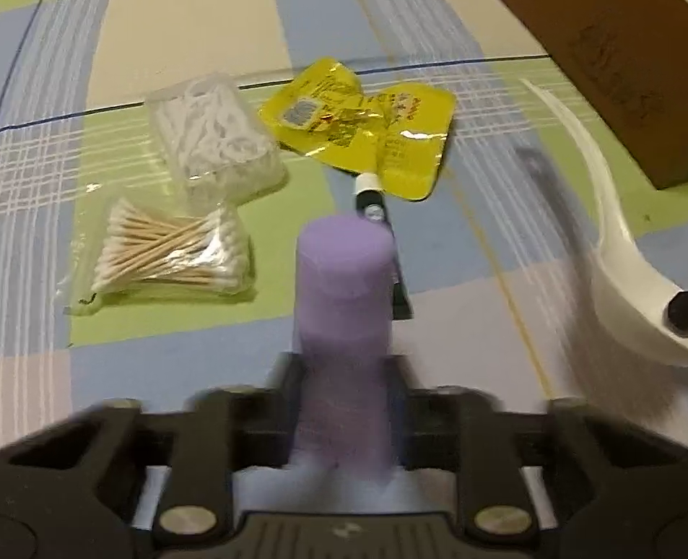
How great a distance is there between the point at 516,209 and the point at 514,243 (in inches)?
0.97

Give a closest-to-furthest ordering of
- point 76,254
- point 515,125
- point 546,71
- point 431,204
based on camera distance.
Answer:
point 76,254 → point 431,204 → point 515,125 → point 546,71

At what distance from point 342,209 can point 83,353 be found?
0.153m

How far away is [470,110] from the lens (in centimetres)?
33.5

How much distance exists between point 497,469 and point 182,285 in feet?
0.645

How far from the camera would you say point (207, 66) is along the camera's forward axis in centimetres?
34.1

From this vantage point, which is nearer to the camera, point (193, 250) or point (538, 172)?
point (193, 250)

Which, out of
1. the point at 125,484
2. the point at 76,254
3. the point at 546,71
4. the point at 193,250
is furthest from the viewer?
the point at 546,71

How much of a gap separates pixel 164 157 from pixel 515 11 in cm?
31.6

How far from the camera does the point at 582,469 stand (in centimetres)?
7.3

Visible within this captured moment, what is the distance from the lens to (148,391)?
0.745 ft

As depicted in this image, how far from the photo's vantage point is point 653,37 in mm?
266

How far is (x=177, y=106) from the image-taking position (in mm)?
285

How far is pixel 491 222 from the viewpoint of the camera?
287 mm

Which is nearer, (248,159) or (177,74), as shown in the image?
(248,159)

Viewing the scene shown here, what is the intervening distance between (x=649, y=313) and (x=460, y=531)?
167mm

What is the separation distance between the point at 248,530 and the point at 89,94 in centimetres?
34.5

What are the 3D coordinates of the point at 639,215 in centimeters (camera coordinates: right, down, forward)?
(18.4, -3.7, 29.7)

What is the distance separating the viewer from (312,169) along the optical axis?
301 mm

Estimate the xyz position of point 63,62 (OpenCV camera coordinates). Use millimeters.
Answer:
(-211, -159, 340)

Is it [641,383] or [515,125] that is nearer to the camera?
[641,383]

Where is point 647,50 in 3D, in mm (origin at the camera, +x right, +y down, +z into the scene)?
(190, -139, 275)

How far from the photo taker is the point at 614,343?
0.825 ft
